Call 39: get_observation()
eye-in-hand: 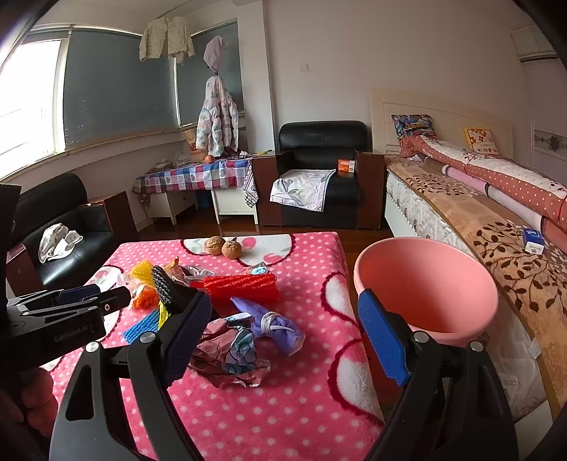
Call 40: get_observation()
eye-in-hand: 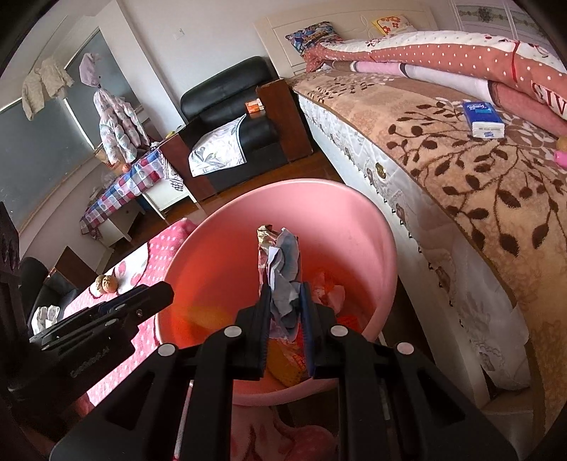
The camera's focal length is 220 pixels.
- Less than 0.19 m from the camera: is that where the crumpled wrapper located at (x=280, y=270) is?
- Yep.
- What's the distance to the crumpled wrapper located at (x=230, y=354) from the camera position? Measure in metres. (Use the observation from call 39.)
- Approx. 0.167 m.
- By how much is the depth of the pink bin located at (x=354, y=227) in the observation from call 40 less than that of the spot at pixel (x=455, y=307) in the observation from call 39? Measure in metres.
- 0.068 m.
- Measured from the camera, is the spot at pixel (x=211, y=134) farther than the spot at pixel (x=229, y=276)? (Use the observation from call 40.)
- Yep.
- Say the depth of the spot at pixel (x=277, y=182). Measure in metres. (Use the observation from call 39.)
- Approx. 1.483 m.
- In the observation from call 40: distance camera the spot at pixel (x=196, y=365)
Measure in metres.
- Approx. 0.063 m.
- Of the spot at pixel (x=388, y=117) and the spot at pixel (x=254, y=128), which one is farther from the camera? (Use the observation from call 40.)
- The spot at pixel (x=254, y=128).
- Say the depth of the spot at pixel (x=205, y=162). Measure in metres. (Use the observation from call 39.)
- Approx. 1.792 m.
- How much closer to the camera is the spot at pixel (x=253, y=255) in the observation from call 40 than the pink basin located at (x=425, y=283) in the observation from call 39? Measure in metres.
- 0.050 m.
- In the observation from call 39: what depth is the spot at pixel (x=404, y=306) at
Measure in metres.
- Approx. 0.370 m.
